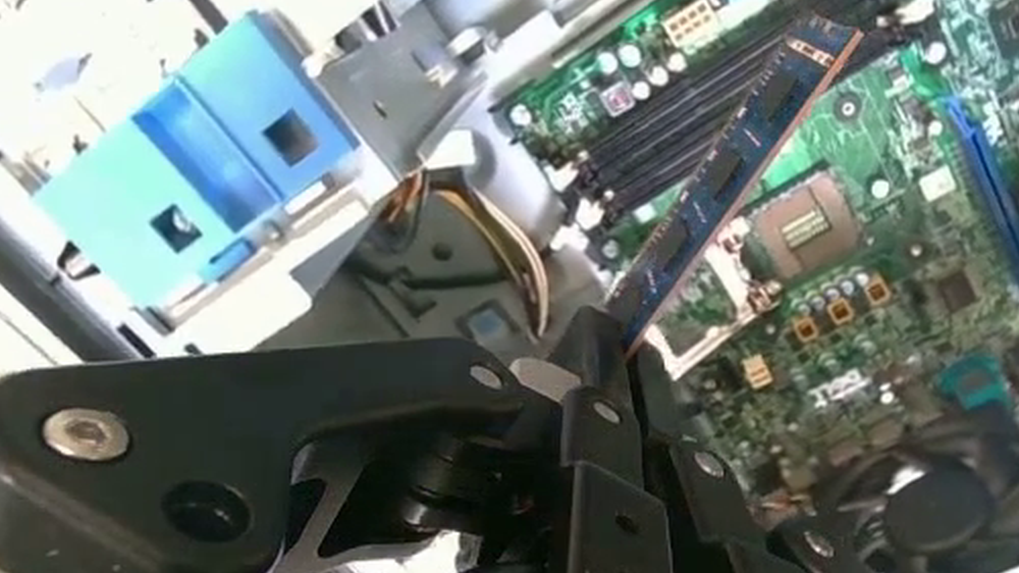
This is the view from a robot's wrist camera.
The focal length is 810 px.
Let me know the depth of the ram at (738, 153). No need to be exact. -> Approximately 0.14m.
